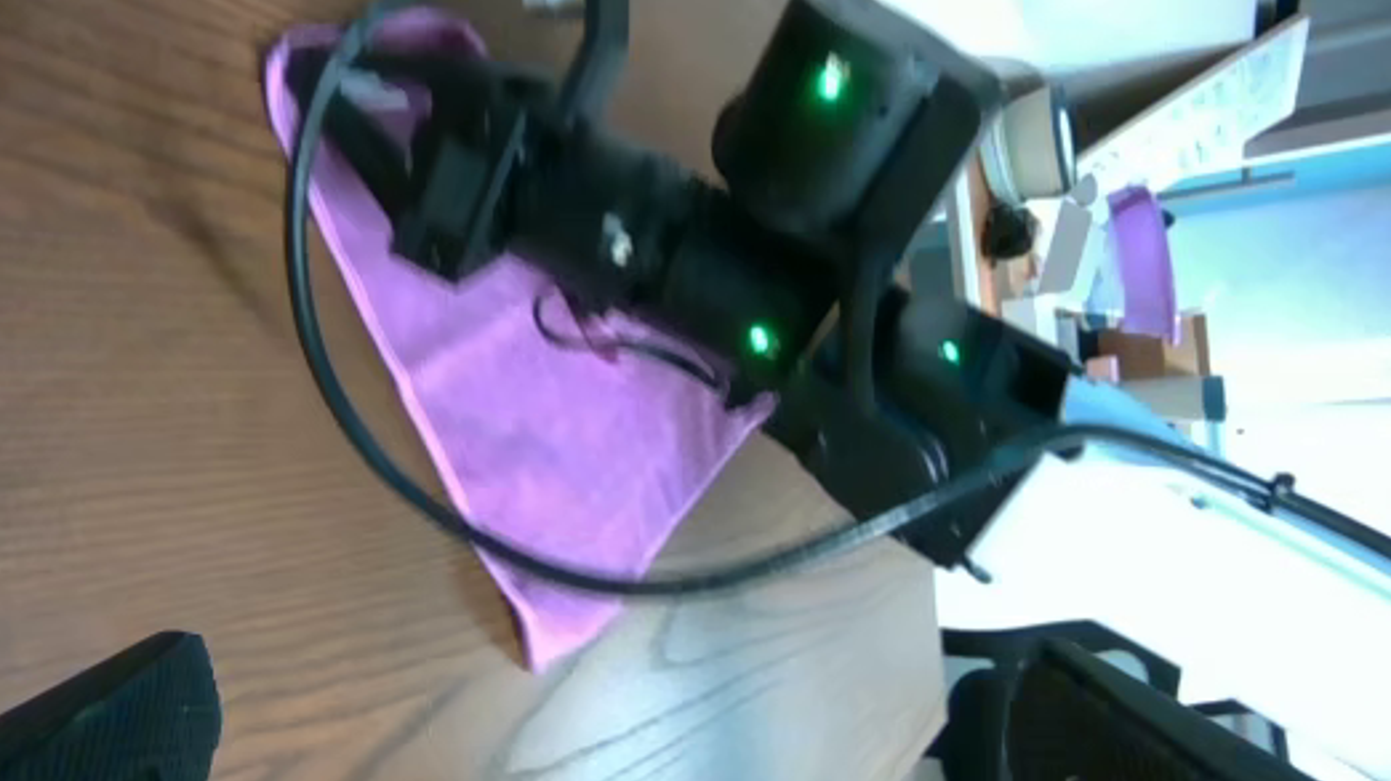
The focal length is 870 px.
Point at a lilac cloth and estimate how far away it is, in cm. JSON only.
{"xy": [1139, 219], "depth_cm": 160.3}
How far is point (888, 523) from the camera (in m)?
0.264
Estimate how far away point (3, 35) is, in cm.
24.5
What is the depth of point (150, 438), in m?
0.271
